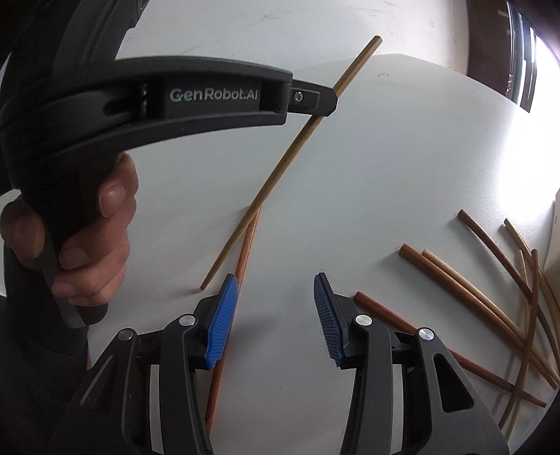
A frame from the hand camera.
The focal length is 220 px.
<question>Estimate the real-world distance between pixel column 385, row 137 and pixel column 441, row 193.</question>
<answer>10.4 cm.</answer>
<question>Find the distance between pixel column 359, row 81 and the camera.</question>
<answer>35.9 cm.</answer>
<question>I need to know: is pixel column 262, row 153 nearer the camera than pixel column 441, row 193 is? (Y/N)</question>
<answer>N.</answer>
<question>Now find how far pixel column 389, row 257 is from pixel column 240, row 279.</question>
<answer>11.1 cm.</answer>
